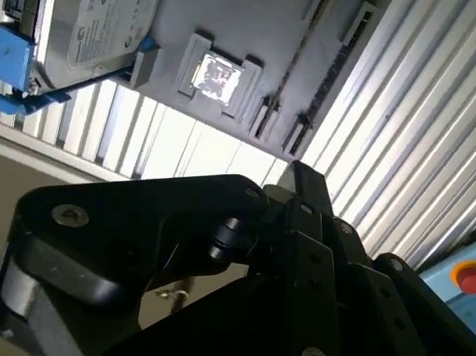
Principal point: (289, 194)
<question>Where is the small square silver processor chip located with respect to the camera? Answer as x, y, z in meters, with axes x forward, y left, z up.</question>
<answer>[0.321, 0.063, 0.103]</answer>
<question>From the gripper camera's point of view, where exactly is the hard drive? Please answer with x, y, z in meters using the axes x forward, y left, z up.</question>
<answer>[0.210, 0.117, 0.101]</answer>
